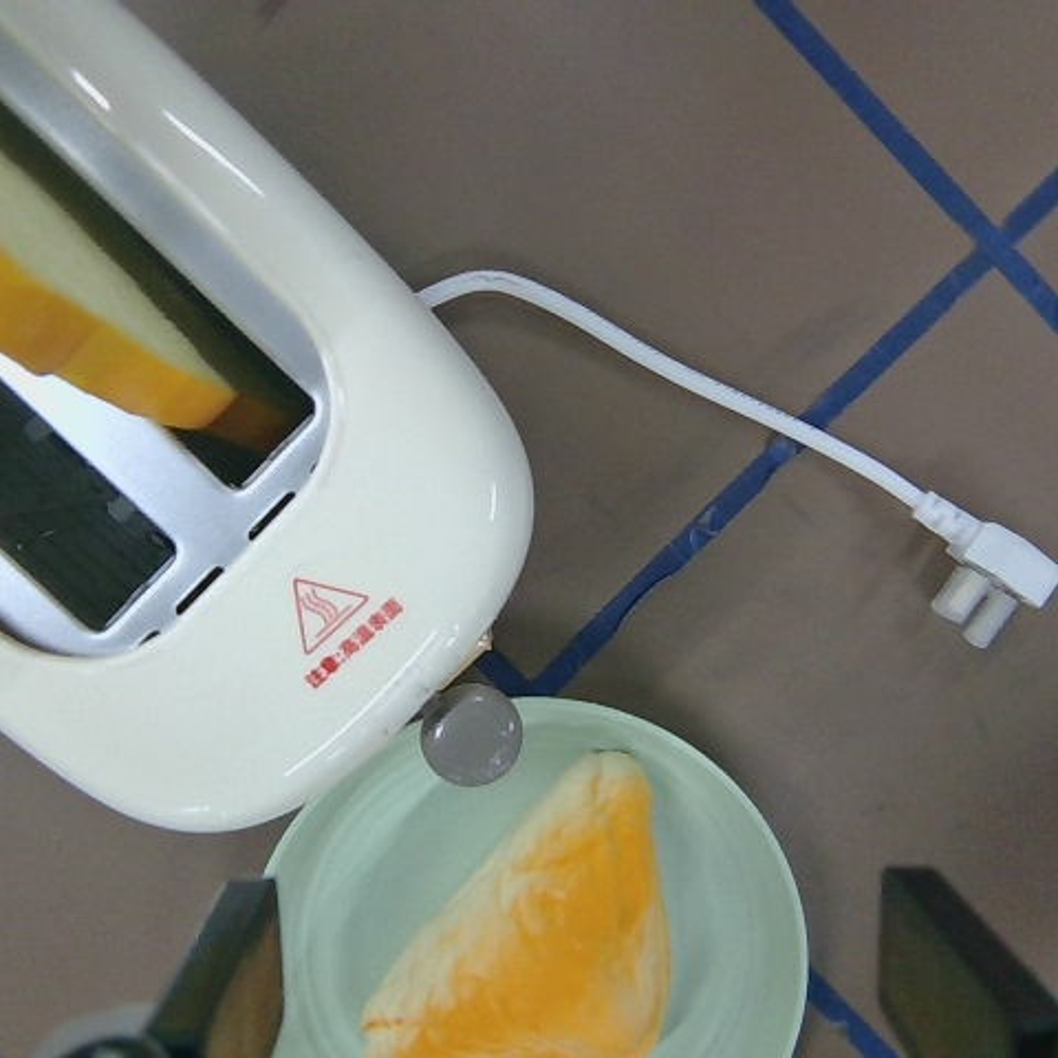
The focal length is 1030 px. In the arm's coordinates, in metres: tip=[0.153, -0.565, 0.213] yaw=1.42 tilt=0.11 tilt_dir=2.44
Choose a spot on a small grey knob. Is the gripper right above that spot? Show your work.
Small grey knob: at (472, 728)
Where the gripper would land: (500, 679)
Error right in the image ≈ -0.014 m
Error up in the image ≈ 0.010 m, after correcting for the viewing angle (in raw pixels, the point is below the landing spot)
Image right, in the arm's axes = (cos(yaw), sin(yaw)) = (cos(1.42), sin(1.42)) = (0.150, 0.989)
Image up, in the arm's axes = (-sin(yaw), cos(yaw)) = (-0.989, 0.150)
Move = error right × image right + error up × image up = -0.014 × (0.150, 0.989) + 0.010 × (-0.989, 0.150) = (-0.012, -0.012) m
Goal = tip + move = (0.153, -0.565) + (-0.012, -0.012) = (0.141, -0.577) m
Length of the move = √((-0.012)² + (-0.012)²) = 0.017 m
Lined up (within 0.02 m)? 0.017 < 0.02, so yes
